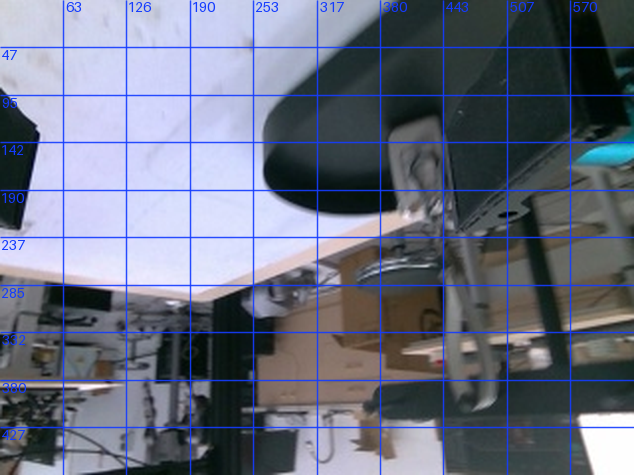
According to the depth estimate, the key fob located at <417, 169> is 11.2 inches from the camera.
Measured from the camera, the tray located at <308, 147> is 13.1 inches away.
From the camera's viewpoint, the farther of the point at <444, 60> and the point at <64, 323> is the point at <64, 323>.
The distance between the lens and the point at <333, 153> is 13.5 inches.
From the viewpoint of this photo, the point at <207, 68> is 9.8 inches away.
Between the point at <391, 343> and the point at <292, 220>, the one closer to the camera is the point at <292, 220>.
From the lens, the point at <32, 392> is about 71.9 inches away.
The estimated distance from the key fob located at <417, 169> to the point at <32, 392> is 85.6 inches.
